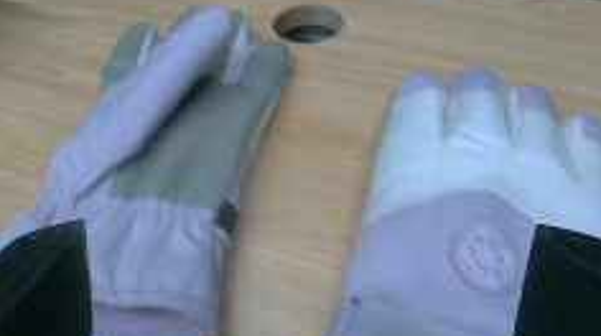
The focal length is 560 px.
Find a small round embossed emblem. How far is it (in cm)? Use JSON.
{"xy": [485, 258], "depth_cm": 21.3}
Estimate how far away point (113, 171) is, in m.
0.27
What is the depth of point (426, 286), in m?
0.21
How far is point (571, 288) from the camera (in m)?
0.08
